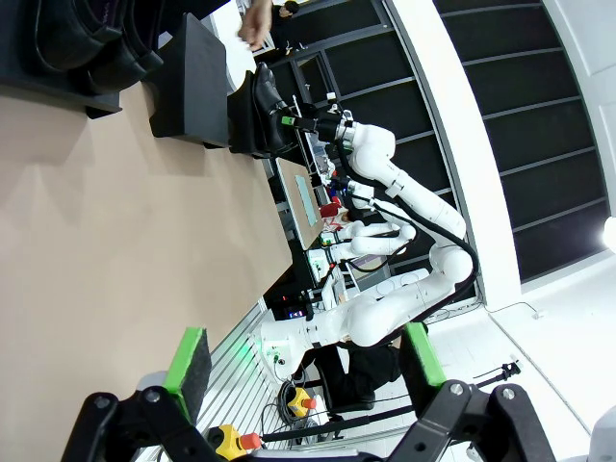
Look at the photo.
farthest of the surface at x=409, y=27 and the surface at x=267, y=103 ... The surface at x=409, y=27
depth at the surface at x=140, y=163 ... 0.50 m
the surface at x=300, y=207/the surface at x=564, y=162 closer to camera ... The surface at x=300, y=207
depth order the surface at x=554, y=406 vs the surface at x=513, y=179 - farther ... The surface at x=513, y=179
